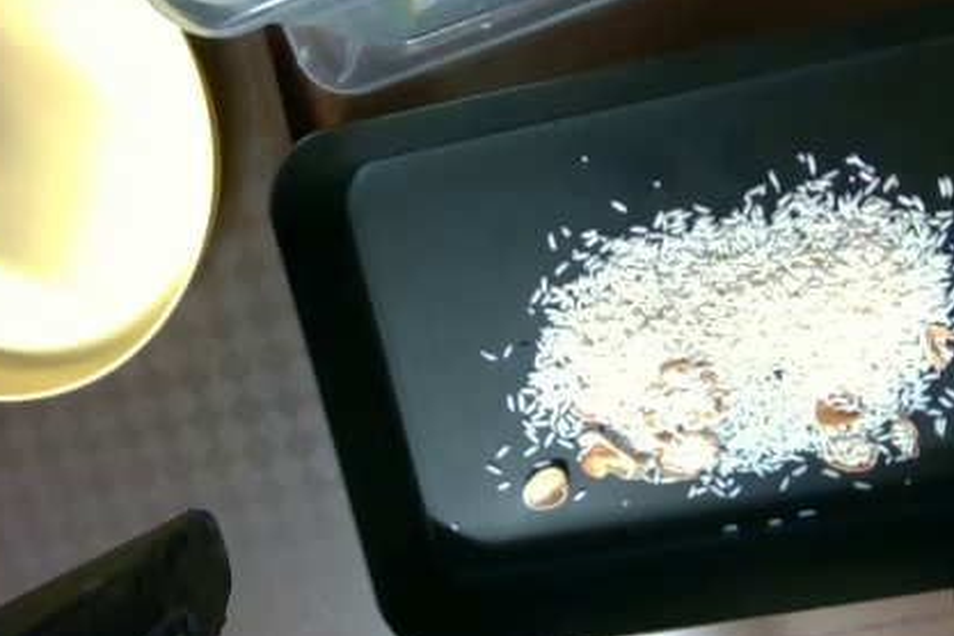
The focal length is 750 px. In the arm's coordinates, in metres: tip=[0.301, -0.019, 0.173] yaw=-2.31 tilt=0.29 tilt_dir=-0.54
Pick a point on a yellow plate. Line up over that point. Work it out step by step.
Yellow plate: pixel (37, 126)
Where the gripper would land: (615, 335)
Error right in the picture: about -0.217 m
Error up in the picture: about 0.076 m
Picture right, in the arm's axes = (cos(yaw), sin(yaw)) = (cos(-2.31), sin(-2.31)) = (-0.674, -0.739)
Picture up, in the arm's axes = (-sin(yaw), cos(yaw)) = (0.739, -0.674)
Move = error right * picture right + error up * picture up = -0.217 * (-0.674, -0.739) + 0.076 * (0.739, -0.674) = (0.202, 0.109) m
Goal = tip + move = (0.301, -0.019) + (0.202, 0.109) = (0.503, 0.090) m
Length of the move = sqrt(0.202^2 + 0.109^2) = 0.230 m
Lined up before moving (within 0.02 m)? 0.230 >= 0.02, so no
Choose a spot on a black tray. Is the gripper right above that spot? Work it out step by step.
Black tray: pixel (424, 195)
Where the gripper would land: (615, 335)
Error right in the picture: about -0.070 m
Error up in the picture: about 0.050 m
Picture right, in the arm's axes = (cos(yaw), sin(yaw)) = (cos(-2.31), sin(-2.31)) = (-0.674, -0.739)
Picture up, in the arm's axes = (-sin(yaw), cos(yaw)) = (0.739, -0.674)
Move = error right * picture right + error up * picture up = -0.070 * (-0.674, -0.739) + 0.050 * (0.739, -0.674) = (0.084, 0.018) m
Goal = tip + move = (0.301, -0.019) + (0.084, 0.018) = (0.385, -0.001) m
Length of the move = sqrt(0.084^2 + 0.018^2) = 0.086 m
Lined up (within 0.02 m)? 0.086 >= 0.02, so no
